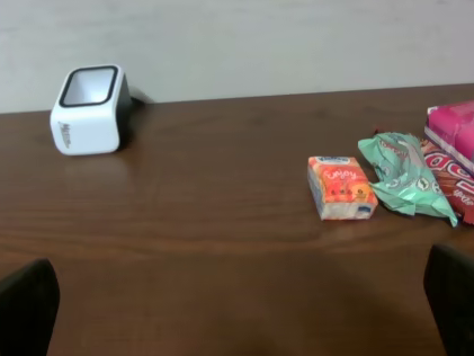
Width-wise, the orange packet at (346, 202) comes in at 5.5 centimetres.
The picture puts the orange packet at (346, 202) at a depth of 33.6 centimetres.
